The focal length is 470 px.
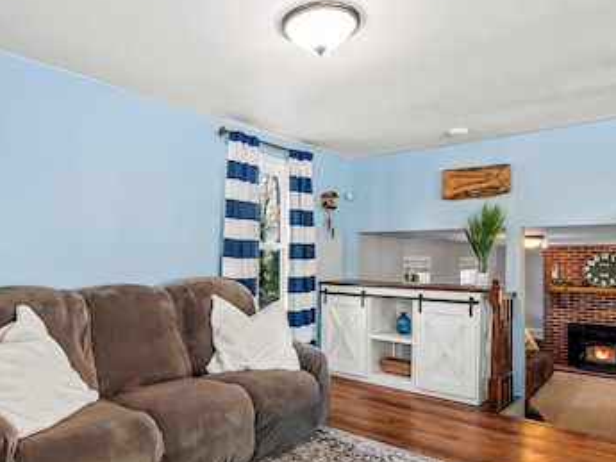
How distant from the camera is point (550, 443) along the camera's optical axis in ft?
10.9

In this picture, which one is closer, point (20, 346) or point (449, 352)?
point (20, 346)

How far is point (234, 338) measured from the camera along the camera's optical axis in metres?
3.13

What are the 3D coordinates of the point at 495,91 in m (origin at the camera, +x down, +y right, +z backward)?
(-0.94, 1.26, -3.53)

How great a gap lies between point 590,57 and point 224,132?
8.19 ft

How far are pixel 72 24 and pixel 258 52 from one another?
991mm

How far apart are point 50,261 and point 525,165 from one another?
402 cm

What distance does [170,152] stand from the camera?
11.7 ft

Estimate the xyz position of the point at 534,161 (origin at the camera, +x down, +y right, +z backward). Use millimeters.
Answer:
(-593, 1969, -4537)

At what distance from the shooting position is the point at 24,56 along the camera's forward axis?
2691mm

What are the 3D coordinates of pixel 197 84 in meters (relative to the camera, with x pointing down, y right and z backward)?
(-0.98, -0.76, -3.22)

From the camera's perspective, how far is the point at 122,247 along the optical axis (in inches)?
125

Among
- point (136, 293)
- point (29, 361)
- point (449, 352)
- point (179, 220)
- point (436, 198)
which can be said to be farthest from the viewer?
point (436, 198)

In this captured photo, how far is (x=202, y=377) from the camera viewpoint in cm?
290

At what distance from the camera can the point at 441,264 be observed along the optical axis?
23.1ft

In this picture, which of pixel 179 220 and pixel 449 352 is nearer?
pixel 179 220

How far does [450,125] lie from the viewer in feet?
14.2

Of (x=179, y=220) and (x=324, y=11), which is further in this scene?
(x=179, y=220)

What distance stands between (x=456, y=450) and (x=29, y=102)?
3.43m

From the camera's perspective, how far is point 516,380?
178 inches

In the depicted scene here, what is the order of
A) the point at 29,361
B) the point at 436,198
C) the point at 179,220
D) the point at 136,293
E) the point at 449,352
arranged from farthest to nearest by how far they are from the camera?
the point at 436,198 > the point at 449,352 > the point at 179,220 > the point at 136,293 > the point at 29,361

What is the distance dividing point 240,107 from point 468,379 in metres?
2.94

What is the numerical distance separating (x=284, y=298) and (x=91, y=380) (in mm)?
2353
